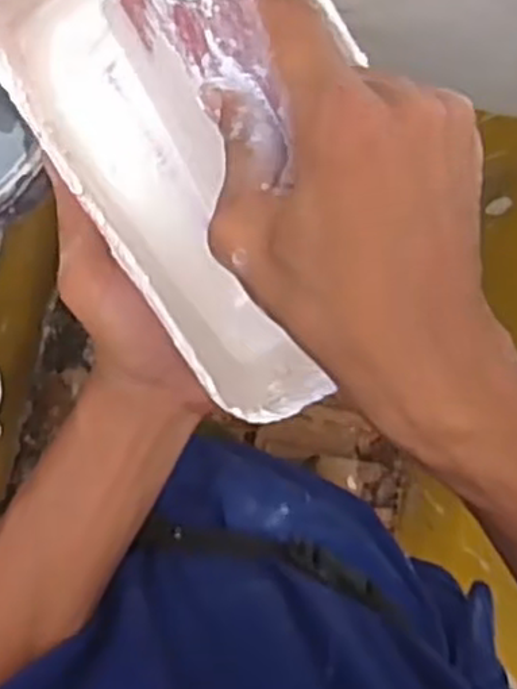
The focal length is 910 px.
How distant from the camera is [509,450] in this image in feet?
0.960

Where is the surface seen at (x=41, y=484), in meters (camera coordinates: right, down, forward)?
(-0.095, 0.061, 0.396)

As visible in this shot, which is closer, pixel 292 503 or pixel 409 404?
pixel 409 404

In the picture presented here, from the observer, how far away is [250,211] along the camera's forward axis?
0.901 ft

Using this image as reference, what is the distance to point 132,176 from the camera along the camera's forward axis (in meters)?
0.376

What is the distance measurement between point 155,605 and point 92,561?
0.234ft

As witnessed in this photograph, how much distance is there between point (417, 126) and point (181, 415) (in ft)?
0.646

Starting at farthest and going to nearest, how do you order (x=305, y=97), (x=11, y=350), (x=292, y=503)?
(x=11, y=350) → (x=292, y=503) → (x=305, y=97)

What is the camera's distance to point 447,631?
59.7 centimetres

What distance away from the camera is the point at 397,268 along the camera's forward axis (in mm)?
261

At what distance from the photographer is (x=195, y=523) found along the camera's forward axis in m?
0.567

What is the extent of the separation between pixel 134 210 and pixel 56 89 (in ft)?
0.190

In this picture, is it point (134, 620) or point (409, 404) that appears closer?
point (409, 404)

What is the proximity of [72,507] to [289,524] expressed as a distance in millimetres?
227

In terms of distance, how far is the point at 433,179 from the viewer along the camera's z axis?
0.847 feet

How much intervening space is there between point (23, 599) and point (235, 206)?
0.698 ft

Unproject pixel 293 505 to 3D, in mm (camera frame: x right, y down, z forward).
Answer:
(23, 107, 614)

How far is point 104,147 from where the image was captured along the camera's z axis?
1.220ft

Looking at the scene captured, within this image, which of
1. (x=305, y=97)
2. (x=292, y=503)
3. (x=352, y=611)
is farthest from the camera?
(x=292, y=503)

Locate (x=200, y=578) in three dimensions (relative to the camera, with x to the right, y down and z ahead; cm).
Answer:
(-3.1, 12.5, 49.5)

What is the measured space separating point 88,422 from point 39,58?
0.504 ft

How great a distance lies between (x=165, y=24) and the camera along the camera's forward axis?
1.042 ft

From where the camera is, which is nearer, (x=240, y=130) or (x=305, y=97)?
(x=305, y=97)
